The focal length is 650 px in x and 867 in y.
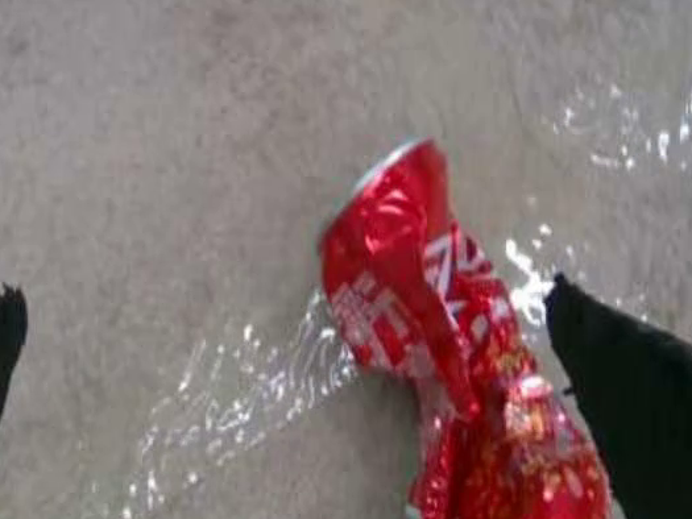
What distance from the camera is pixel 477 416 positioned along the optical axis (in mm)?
214

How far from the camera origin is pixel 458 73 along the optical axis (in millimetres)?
281

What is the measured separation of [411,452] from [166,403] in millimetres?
99

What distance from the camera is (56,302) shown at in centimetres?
27.7

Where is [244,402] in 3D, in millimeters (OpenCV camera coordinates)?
(-41, 43, 251)

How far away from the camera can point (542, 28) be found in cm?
28.1

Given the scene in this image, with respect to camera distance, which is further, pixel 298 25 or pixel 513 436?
pixel 298 25

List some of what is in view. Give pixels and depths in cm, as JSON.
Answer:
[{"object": "can", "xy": [461, 391], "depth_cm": 20.9}]

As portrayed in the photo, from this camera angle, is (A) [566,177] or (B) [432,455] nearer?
(B) [432,455]

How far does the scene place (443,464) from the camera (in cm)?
20.8

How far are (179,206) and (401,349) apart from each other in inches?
4.63

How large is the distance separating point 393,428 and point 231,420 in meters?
0.063

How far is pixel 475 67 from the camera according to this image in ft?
0.920

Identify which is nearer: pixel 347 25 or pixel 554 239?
pixel 554 239

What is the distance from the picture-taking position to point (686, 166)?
0.254 metres

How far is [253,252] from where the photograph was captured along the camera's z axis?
0.271 m

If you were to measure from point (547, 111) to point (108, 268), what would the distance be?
190mm

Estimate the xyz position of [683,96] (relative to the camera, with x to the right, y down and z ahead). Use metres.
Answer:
(0.122, -0.044, 0.263)
